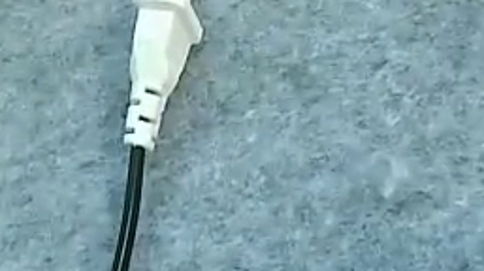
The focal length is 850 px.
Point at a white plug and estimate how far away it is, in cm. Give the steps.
Position in the image: (166, 27)
Opposite edges: (134, 45), (189, 48)
Span in the image = √((189 − 134)² + (48 − 45)²) = 55 px
Real span ≈ 1.4 cm
Distance from the camera = focal length × real span / span in the image = 850 × 1.4 / 55 = 21.6 cm
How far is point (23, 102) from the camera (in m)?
0.23
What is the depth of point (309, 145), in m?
0.20
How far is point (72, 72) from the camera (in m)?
0.23
